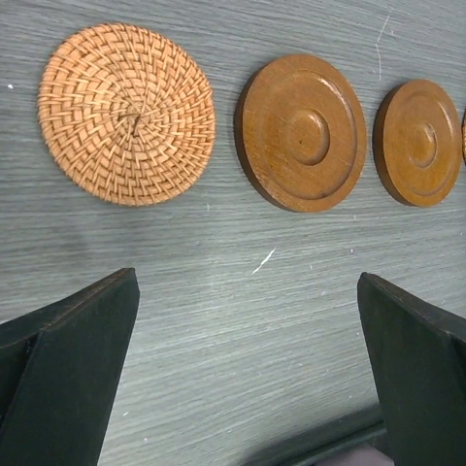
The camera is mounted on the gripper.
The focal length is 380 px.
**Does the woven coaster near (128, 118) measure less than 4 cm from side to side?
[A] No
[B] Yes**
[A]

